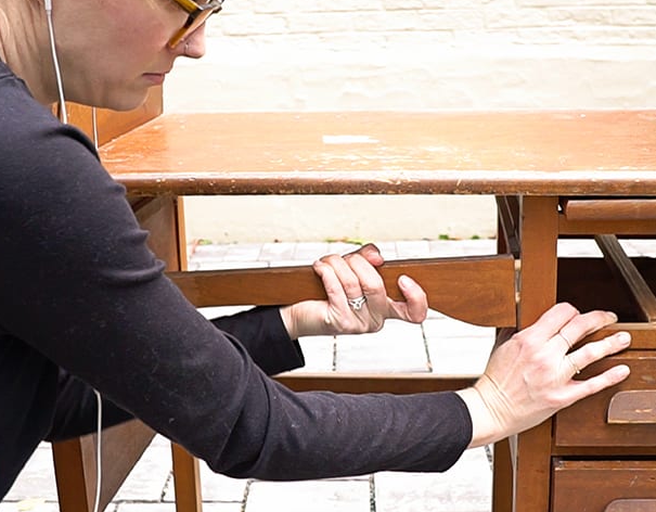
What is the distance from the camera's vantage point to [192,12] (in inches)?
38.8

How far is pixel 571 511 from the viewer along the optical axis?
1.33 metres

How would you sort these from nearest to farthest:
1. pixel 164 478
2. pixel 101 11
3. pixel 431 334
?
pixel 101 11 → pixel 164 478 → pixel 431 334

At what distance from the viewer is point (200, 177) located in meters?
1.20

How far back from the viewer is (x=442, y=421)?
1159 mm

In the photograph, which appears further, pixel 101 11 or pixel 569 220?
pixel 569 220

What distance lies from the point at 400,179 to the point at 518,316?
0.28 metres

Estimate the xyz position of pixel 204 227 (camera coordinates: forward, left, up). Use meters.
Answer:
(4.86, 0.69, 0.16)

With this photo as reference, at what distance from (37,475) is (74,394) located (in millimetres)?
1308

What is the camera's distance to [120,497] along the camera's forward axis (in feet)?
7.97

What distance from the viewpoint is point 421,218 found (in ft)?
15.7

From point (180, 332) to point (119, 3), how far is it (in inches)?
14.2

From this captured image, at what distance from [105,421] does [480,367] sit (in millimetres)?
1933

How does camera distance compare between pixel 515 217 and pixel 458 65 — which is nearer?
pixel 515 217

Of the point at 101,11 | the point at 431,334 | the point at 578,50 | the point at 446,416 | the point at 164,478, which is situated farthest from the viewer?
the point at 578,50

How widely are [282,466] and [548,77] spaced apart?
3.94 metres

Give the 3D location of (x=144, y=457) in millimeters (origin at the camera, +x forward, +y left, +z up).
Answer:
(2663, 555, -609)

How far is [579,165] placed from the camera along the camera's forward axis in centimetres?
123

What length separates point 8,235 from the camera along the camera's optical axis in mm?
835

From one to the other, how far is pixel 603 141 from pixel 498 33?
335 centimetres

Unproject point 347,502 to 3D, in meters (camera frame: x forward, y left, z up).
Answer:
(2.37, -0.05, -0.67)

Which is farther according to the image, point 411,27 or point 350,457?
point 411,27

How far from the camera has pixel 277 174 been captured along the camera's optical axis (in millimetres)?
1193
